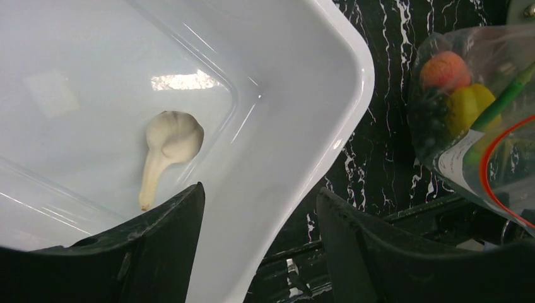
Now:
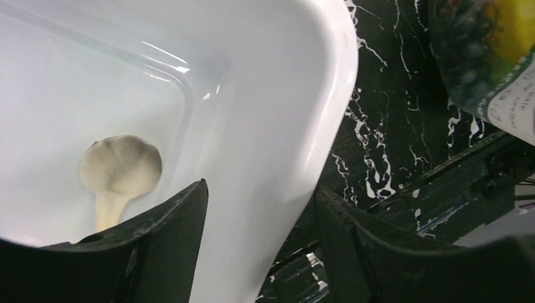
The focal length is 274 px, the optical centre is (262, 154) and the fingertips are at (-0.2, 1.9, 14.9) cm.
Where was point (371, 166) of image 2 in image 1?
[351, 195]
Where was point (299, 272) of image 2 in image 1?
[277, 274]
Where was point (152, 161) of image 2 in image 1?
[198, 139]
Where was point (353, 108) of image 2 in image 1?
[347, 145]
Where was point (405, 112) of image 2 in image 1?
[383, 160]
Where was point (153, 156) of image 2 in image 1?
[200, 135]
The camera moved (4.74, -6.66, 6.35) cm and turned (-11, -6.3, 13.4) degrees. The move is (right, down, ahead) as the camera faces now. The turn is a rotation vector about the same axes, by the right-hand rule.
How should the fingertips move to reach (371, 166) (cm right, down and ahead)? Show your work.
Match in image 1: (351, 195)
Lens distortion: small
Corrected for the turn = (351, 195) rotated by (11, 6.3, -13.4) degrees = (386, 117)
Disparity in y = 117 - 166 = -49 px
Pixels from centre = 117 - 154 = -37 px
Depth = (focal length * move down - pixels from centre * move ahead) / disparity = (274 * (-6.66) - (-37) * 6.35) / (-49) = (-1824.84 - (-234.95)) / (-49) = -1589.89 / (-49) = 32.4 cm
Right of the camera = (x - centre x) * depth / focal length = (371 - 262) * 32.4 / 274 = 12.9 cm
Down from the camera = (y - centre y) * depth / focal length = (166 - 154) * 32.4 / 274 = 1.4 cm
From the fingertips = (right, down, depth) - fingertips = (12.9, 1.4, 32.4) - (-0.2, 1.9, 14.9) = (13.1, -0.5, 17.5) cm
Would closing now pinch that exact spot? no
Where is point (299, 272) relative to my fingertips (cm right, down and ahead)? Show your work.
Match in image 1: (277, 274)
Lens distortion: small
Corrected for the turn = (277, 274) rotated by (11, 6.3, -13.4) degrees = (326, 208)
Disparity in y = 208 - 272 = -64 px
Pixels from centre = 208 - 154 = 54 px
Depth = (focal length * move down - pixels from centre * move ahead) / disparity = (274 * (-6.66) - 54 * 6.35) / (-64) = (-1824.84 - 342.9) / (-64) = -2167.74 / (-64) = 33.9 cm
Right of the camera ~ 4.7 cm
Down from the camera ~ 14.7 cm
From the fingertips = (right, down, depth) - fingertips = (4.7, 14.7, 33.9) - (-0.2, 1.9, 14.9) = (4.9, 12.8, 19.0) cm
Would closing now pinch that exact spot? no
